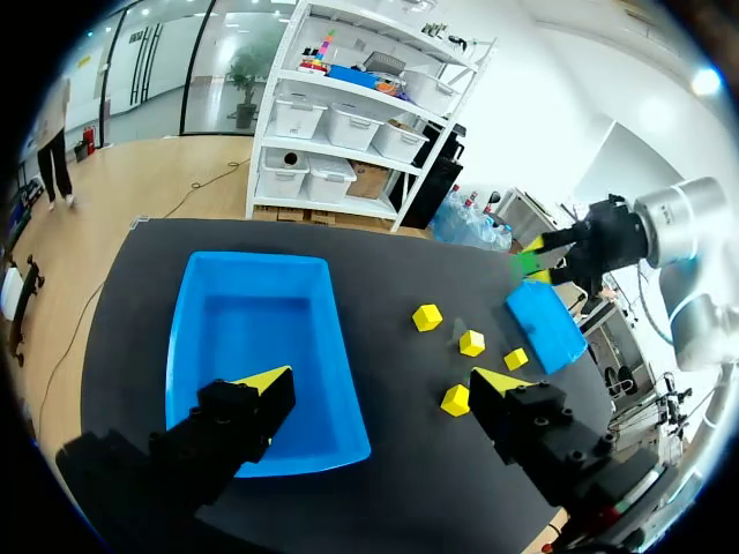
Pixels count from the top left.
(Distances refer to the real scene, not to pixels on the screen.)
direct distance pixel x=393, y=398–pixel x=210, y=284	10.7 in
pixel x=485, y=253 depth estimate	26.6 in
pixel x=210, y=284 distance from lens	10.0 in
